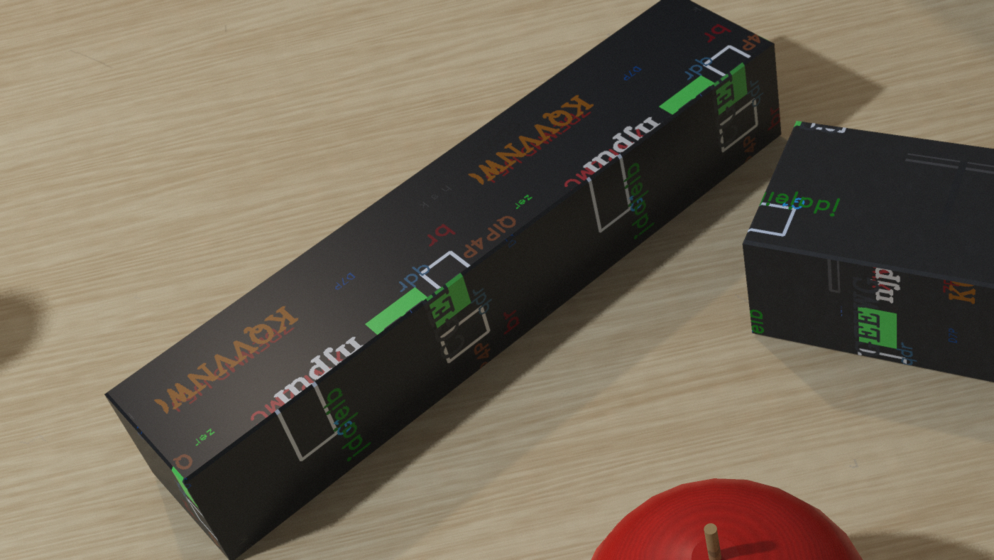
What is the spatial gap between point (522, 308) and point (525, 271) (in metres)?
0.013

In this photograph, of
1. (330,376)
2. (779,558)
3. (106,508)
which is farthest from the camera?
(106,508)

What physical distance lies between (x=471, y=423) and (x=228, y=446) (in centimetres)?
7.1

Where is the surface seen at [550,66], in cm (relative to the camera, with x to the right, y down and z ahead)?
(1.8, -7.2, 50.5)

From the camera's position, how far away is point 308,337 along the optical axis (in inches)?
15.35

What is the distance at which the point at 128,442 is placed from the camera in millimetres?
428

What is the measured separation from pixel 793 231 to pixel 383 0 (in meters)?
0.224

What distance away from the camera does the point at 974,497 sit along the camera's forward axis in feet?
1.190

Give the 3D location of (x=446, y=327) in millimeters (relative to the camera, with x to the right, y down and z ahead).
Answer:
(-13, 13, 401)

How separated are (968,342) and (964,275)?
0.023m

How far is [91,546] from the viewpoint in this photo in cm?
40.5

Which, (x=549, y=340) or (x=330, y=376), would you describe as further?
(x=549, y=340)

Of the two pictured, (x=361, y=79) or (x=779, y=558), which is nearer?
(x=779, y=558)

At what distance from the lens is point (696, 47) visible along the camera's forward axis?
1.438 ft

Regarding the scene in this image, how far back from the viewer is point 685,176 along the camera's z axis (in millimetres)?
438

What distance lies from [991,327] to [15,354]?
0.286m

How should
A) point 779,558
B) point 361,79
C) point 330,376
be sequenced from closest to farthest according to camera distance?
point 779,558 < point 330,376 < point 361,79

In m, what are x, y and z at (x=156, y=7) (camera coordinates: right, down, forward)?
(-0.131, -0.105, 0.576)

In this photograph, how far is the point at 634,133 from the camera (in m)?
0.419

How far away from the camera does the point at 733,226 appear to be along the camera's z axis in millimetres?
439

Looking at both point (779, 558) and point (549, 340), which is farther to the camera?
point (549, 340)

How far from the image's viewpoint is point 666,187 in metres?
0.435

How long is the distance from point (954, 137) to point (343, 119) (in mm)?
198
